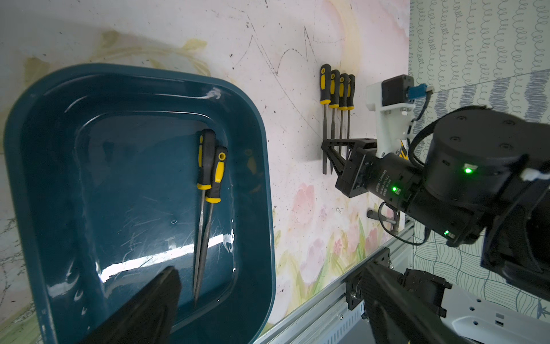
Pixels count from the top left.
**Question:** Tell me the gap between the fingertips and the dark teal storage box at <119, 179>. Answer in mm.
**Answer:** 165 millimeters.

